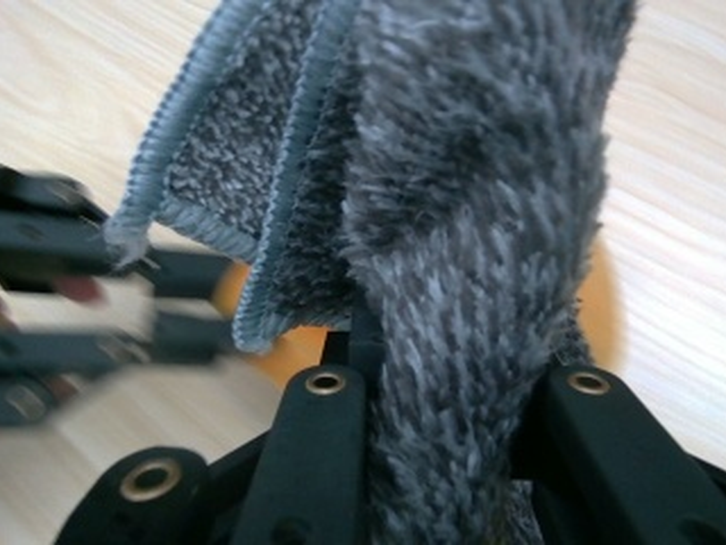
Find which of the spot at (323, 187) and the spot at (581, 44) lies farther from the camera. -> the spot at (323, 187)
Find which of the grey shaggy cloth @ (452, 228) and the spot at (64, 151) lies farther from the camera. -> the spot at (64, 151)
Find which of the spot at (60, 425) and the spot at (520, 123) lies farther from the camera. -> the spot at (60, 425)
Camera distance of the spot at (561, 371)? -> 7.4 cm
